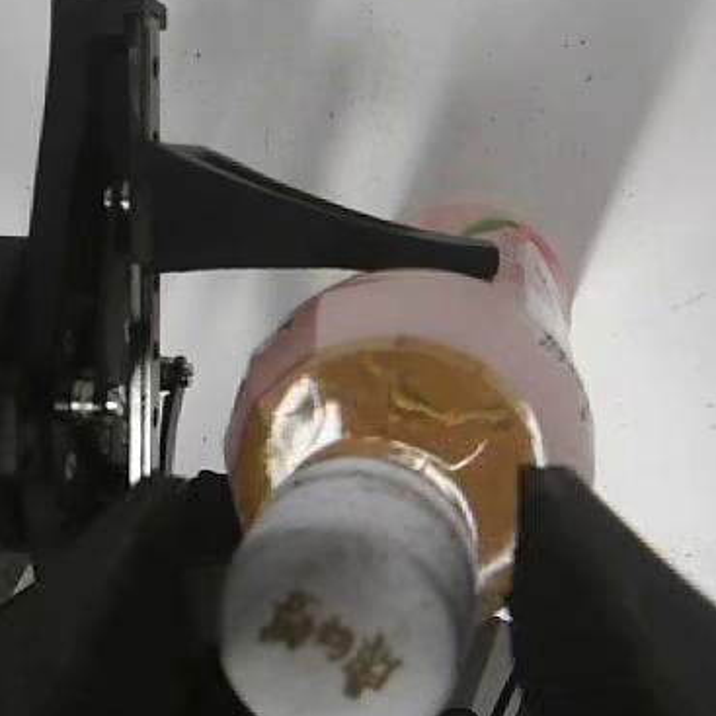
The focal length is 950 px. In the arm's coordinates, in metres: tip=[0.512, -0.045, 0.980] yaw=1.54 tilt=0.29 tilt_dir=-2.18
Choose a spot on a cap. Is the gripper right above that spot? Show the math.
Cap: at (354, 613)
Spot straight below the gripper: (352, 541)
Offset right in the picture ≈ 0.004 m
Offset up in the picture ≈ 0.001 m
Picture right, in the arm's axes = (cos(yaw), sin(yaw)) = (cos(1.54), sin(1.54)) = (0.031, 1.000)
Picture up, in the arm's axes = (-sin(yaw), cos(yaw)) = (-1.000, 0.031)
Move = offset right · picture right + offset up · picture up = 0.004 · (0.031, 1.000) + 0.001 · (-1.000, 0.031) = (-0.001, 0.004) m
Target = tip + move = (0.512, -0.045) + (-0.001, 0.004) = (0.511, -0.041) m
Distance to move = √((-0.001)² + 0.004²) = 0.004 m
Lined up (within 0.02 m)? 0.004 < 0.02, so yes
